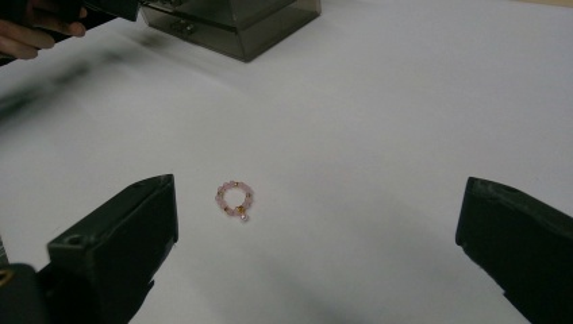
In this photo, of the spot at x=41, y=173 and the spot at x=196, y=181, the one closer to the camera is the spot at x=196, y=181.
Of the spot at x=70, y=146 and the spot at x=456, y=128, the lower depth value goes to the spot at x=456, y=128.
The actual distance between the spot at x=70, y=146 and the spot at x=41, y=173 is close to 1.3 inches.
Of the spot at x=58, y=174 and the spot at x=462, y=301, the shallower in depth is the spot at x=462, y=301.
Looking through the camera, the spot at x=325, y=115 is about 9.6 inches away.
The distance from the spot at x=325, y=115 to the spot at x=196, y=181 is 4.5 inches.
